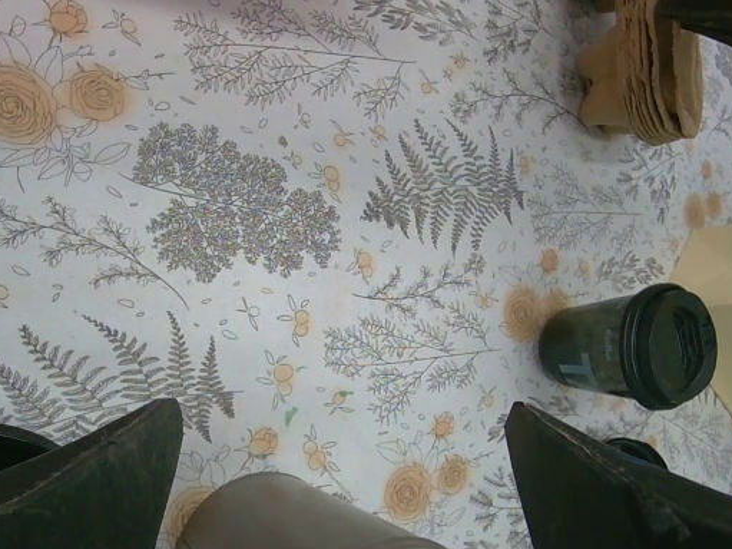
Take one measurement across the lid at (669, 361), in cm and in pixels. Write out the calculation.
True size ≈ 8.5 cm
Edge pixels: (669, 284), (669, 407)
Size in the image = 407 − 284 = 123 px
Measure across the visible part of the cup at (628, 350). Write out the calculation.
True size ≈ 7.6 cm
Edge pixels: (615, 300), (644, 407)
Size in the image = √((644 − 615)² + (407 − 300)²) = 111 px
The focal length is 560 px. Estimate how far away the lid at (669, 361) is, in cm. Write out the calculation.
Distance = focal length × true size / size in the image = 560 × 8.5 / 123 = 38.7 cm
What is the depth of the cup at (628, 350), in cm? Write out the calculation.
Distance = focal length × true size / size in the image = 560 × 7.6 / 111 = 38.3 cm
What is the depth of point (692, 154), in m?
0.582
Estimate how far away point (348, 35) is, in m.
0.372
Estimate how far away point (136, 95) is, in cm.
30.4
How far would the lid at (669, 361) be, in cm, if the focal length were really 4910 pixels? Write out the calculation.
Distance = focal length × true size / size in the image = 4910 × 8.5 / 123 = 339.3 cm
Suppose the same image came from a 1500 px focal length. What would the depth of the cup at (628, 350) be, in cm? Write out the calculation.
Distance = focal length × true size / size in the image = 1500 × 7.6 / 111 = 102.7 cm
